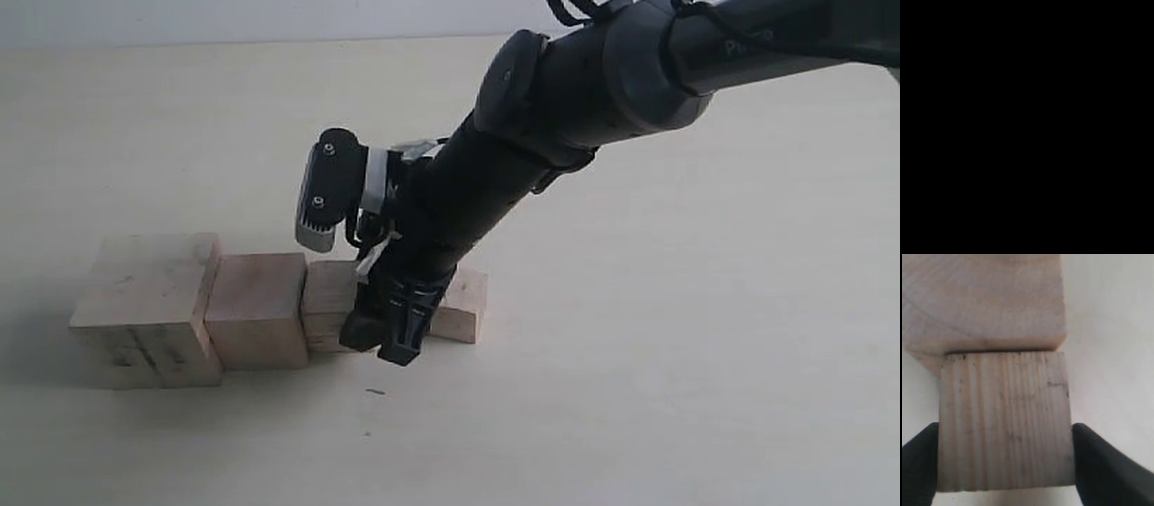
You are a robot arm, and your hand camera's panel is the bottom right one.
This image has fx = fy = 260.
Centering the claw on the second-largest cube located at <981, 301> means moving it 0.8 cm to the left and 6.2 cm up.
